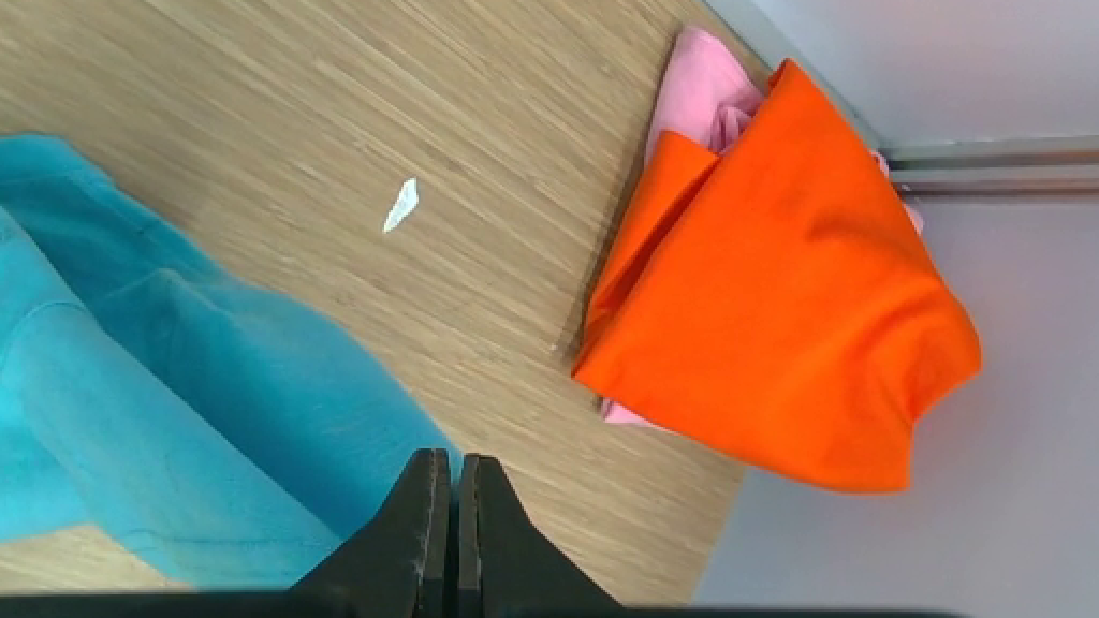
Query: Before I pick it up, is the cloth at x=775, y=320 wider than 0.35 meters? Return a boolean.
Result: False
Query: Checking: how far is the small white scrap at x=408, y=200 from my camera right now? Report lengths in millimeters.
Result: 403 millimeters.
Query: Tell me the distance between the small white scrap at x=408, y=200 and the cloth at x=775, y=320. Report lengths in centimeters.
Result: 20.4 centimeters.
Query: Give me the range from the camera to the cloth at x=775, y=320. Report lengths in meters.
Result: 0.446 meters.
